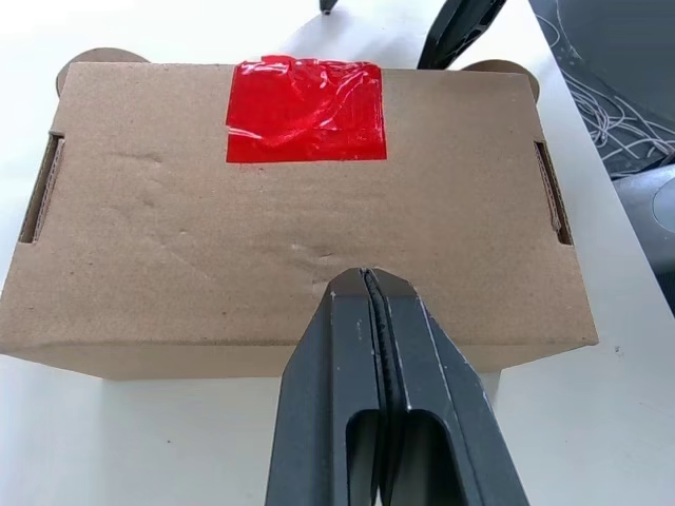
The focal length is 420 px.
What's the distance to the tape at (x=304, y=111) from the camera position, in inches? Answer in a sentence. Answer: The tape at (x=304, y=111) has a depth from the camera of 5.0 inches.
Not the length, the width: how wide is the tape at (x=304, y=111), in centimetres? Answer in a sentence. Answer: Measured across, the tape at (x=304, y=111) comes to 4.7 centimetres.
